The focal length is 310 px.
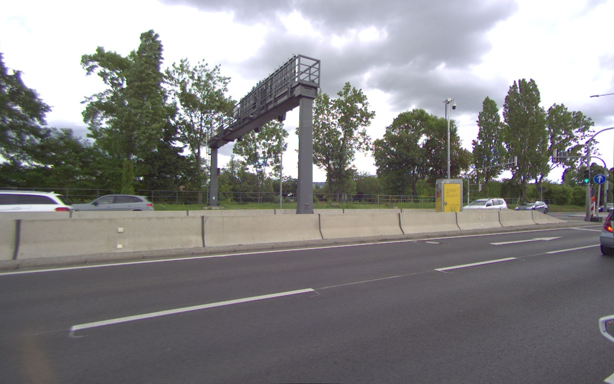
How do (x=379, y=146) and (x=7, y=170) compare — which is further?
(x=379, y=146)

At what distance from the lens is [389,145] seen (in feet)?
148

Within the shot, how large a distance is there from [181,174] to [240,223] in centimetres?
2804

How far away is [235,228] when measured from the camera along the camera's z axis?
8.39 metres

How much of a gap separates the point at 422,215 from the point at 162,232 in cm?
932

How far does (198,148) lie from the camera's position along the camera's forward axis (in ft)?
104

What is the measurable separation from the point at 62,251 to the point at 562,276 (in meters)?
9.91

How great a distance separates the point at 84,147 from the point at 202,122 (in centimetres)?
1051

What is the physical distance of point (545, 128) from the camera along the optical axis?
5972cm

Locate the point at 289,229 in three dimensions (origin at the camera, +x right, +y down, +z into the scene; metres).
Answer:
(-0.58, 0.99, 9.19)

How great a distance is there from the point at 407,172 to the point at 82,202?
1549 inches

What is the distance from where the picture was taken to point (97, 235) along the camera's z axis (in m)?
6.83

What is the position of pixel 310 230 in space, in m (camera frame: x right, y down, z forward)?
(0.04, 1.06, 9.54)

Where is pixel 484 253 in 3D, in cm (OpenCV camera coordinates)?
(455, 146, 815)

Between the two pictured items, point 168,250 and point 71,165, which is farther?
point 71,165

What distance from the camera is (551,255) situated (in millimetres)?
8192

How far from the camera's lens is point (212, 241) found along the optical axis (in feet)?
26.0

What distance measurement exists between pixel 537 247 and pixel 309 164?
26.5 ft

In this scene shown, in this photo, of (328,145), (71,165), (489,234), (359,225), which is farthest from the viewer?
(328,145)

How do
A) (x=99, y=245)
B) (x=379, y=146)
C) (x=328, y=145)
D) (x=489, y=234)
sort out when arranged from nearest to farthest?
1. (x=99, y=245)
2. (x=489, y=234)
3. (x=328, y=145)
4. (x=379, y=146)

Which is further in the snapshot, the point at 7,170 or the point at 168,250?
the point at 7,170

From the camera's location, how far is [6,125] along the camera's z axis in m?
28.5

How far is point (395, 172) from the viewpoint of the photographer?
45.7 metres
